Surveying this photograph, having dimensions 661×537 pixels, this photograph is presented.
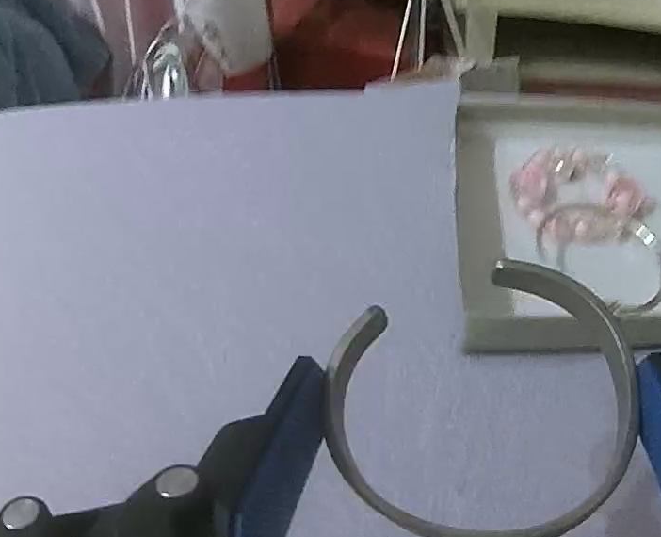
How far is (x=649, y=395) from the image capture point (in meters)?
0.101

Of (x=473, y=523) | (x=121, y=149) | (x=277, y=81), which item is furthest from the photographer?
(x=277, y=81)

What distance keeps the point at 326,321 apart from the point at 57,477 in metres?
0.150

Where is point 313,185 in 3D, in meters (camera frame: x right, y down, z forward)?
(-0.012, -0.052, 0.363)

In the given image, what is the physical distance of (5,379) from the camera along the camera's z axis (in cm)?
27.0

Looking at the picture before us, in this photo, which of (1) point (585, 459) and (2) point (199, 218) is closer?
(1) point (585, 459)

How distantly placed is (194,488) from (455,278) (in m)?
0.226

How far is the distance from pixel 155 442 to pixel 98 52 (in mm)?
1050

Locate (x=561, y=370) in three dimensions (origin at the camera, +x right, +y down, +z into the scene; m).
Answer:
(0.100, 0.046, 0.237)

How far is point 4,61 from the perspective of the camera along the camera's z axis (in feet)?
2.620

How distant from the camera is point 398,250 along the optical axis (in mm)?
309

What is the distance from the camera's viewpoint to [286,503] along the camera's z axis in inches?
3.75

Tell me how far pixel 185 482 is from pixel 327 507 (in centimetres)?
14.0

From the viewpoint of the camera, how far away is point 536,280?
13.1cm

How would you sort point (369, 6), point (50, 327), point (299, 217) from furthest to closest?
point (369, 6), point (299, 217), point (50, 327)

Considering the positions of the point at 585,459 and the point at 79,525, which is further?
the point at 585,459

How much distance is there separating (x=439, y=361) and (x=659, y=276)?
128 mm

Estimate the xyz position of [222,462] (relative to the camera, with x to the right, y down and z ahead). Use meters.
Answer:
(-0.019, 0.031, 0.089)

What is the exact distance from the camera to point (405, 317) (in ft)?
0.901

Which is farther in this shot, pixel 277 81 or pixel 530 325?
pixel 277 81

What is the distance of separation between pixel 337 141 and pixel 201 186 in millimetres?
100

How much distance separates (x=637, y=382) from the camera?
4.22 inches

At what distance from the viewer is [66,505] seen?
0.711ft
